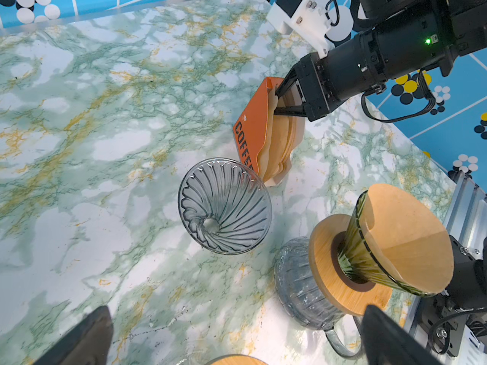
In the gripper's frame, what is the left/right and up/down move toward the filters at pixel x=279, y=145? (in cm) 6.8 centimeters right, 4.7 centimeters down
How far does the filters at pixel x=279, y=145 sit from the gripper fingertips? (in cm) roughly 29.6 centimeters
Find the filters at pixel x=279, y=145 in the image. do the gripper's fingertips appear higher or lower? lower
